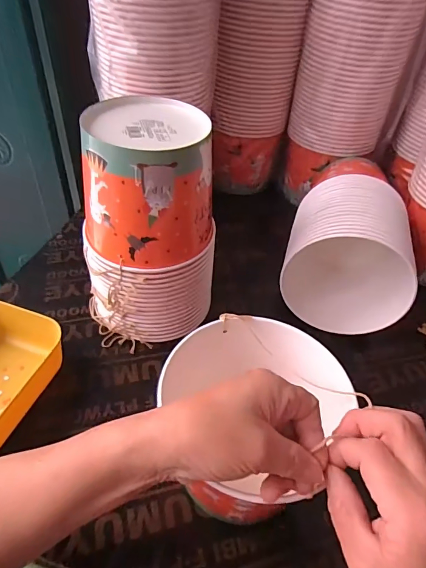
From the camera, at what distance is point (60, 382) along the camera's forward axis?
453mm

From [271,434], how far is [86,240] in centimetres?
32.1

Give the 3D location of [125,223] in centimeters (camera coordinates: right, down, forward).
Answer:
(-9.0, -6.3, 38.8)

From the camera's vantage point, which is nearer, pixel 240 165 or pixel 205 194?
pixel 205 194

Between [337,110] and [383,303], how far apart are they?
12.81 inches

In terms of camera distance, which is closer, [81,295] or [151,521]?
[151,521]

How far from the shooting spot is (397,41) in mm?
540

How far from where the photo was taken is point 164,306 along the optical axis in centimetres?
47.8

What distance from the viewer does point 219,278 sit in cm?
60.1

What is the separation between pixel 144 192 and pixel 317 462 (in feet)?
0.893

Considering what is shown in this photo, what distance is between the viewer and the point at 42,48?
561 mm

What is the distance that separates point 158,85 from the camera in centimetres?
50.5

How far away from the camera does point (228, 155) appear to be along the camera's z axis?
0.737 metres

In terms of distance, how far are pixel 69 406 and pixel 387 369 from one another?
404mm

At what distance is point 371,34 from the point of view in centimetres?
53.4

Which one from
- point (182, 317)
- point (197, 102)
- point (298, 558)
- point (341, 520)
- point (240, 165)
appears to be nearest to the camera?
point (341, 520)

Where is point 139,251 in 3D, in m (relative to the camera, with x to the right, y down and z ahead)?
(-0.079, -0.035, 0.407)

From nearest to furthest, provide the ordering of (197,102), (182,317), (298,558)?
(298,558) < (182,317) < (197,102)

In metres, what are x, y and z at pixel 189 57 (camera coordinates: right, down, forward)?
(-0.032, -0.305, 0.509)

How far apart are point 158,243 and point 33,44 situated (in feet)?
1.269

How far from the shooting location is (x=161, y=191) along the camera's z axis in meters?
0.369

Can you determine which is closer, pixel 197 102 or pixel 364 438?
pixel 364 438

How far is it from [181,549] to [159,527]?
1.09 inches
